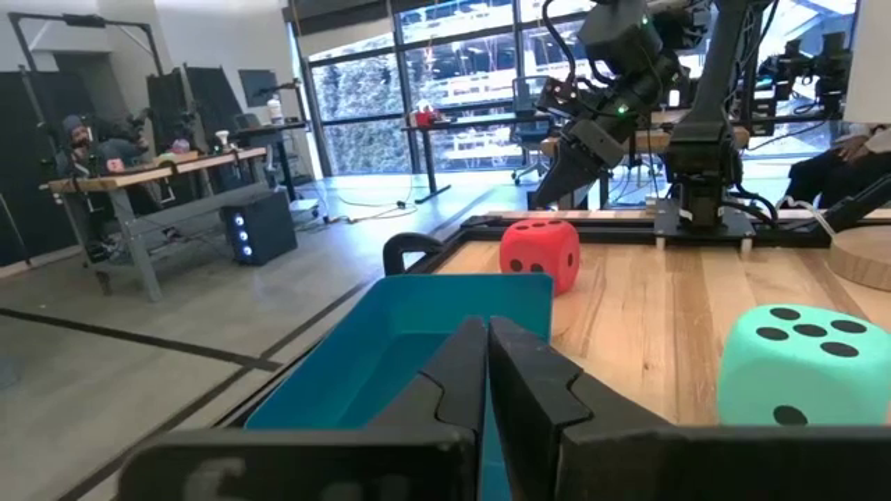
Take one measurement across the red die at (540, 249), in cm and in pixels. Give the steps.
Actual size ≈ 10.4 cm
Opposite edges: (504, 234), (578, 266)
Size in pixels = √((578 − 504)² + (266 − 234)²) = 81 px
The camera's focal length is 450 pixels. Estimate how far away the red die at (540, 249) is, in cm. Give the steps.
Depth = focal length × actual size ÷ size in pixels = 450 × 10.4 ÷ 81 = 57.8 cm
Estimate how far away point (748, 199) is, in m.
0.666
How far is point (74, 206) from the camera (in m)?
3.015
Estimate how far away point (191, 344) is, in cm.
241.1
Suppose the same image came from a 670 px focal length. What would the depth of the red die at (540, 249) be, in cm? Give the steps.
Depth = focal length × actual size ÷ size in pixels = 670 × 10.4 ÷ 81 = 86.0 cm
